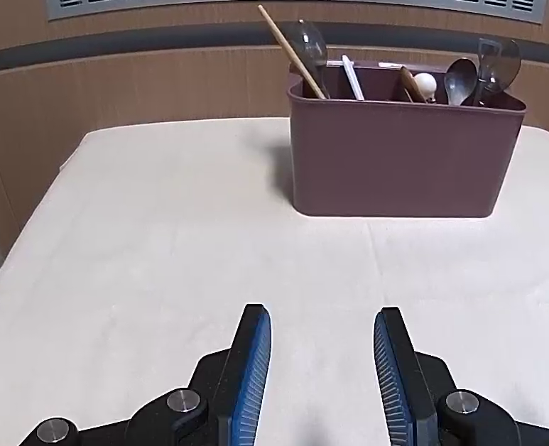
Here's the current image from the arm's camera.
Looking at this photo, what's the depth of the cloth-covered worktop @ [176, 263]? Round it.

32 centimeters

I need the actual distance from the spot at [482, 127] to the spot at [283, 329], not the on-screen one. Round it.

21 centimeters

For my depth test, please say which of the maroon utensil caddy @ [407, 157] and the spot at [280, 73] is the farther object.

the spot at [280, 73]

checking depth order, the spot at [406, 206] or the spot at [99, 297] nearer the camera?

the spot at [99, 297]

